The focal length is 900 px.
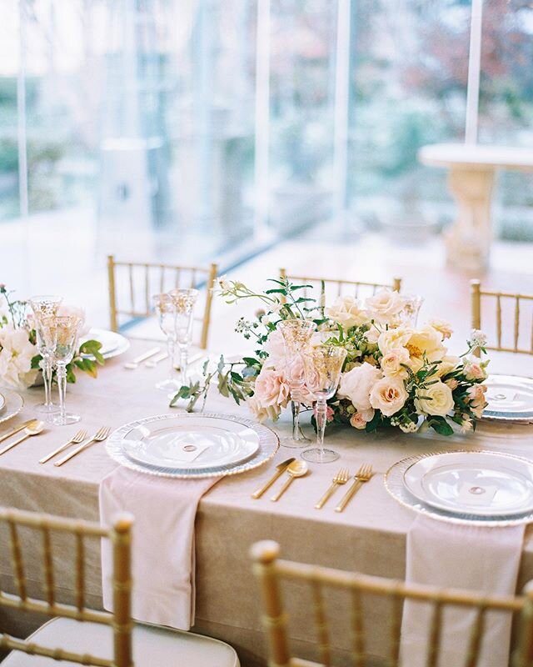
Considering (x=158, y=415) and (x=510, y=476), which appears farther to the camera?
(x=158, y=415)

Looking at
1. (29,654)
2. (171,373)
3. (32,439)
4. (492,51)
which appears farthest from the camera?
(492,51)

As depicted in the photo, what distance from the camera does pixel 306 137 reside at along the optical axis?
775 cm

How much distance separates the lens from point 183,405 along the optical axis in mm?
2049

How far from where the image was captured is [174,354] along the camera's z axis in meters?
2.24

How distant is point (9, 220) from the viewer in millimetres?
3877

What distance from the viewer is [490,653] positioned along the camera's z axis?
1.41 metres

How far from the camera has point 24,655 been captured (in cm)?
156

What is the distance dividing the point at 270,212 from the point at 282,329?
602cm

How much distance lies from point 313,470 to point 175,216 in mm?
4216

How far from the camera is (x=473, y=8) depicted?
279 inches

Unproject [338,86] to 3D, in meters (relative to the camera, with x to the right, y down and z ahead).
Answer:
(0.62, -2.11, 7.71)

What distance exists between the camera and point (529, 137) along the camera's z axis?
7230 millimetres

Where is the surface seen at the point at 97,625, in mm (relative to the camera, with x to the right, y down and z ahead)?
(-310, 534, 1649)

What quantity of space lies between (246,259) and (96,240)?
2.26 meters

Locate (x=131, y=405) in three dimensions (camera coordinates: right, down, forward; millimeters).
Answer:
(-310, 165, 2061)

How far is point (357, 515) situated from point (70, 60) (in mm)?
3316

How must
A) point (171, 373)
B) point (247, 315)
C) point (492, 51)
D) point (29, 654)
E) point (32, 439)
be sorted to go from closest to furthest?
point (29, 654) → point (32, 439) → point (171, 373) → point (247, 315) → point (492, 51)

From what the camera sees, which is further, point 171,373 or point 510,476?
point 171,373

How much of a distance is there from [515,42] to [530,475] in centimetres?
618

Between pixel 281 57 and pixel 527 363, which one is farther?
pixel 281 57

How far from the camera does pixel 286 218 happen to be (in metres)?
7.74

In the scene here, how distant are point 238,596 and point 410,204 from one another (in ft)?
21.5
